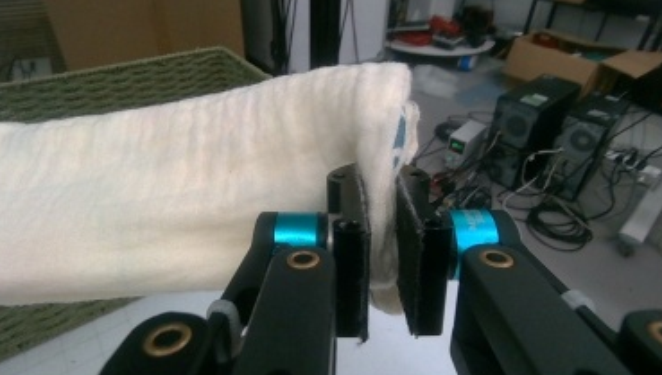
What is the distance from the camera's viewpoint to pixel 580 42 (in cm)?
230.5

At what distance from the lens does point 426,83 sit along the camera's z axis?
8.029 ft

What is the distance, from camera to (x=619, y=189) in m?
1.625

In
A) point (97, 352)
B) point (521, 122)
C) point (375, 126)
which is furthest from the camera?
point (521, 122)

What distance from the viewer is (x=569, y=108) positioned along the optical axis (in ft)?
5.136

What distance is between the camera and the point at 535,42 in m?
2.414

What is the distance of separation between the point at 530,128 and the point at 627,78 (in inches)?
48.41

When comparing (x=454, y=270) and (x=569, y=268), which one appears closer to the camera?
(x=454, y=270)

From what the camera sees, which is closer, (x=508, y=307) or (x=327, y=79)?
(x=508, y=307)

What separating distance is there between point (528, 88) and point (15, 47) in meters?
2.972

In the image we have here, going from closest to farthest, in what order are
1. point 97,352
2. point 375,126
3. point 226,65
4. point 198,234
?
point 375,126
point 198,234
point 97,352
point 226,65

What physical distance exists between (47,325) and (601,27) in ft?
10.789

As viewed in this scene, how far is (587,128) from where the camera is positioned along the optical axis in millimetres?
1370

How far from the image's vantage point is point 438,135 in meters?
1.953

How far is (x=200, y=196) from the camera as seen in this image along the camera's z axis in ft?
0.358

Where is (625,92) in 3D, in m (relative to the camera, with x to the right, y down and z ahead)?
(1.707, -0.552, 2.222)

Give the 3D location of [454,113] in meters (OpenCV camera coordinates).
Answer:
(0.697, -0.414, 2.182)

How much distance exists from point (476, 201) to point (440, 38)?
161.5 cm

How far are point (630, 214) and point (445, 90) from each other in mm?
1250

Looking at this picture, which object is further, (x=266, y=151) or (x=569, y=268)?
(x=569, y=268)

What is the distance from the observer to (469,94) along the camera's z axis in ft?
7.906

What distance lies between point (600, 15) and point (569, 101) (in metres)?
1.585

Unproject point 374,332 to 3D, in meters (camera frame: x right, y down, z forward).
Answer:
(0.036, 0.120, 0.323)
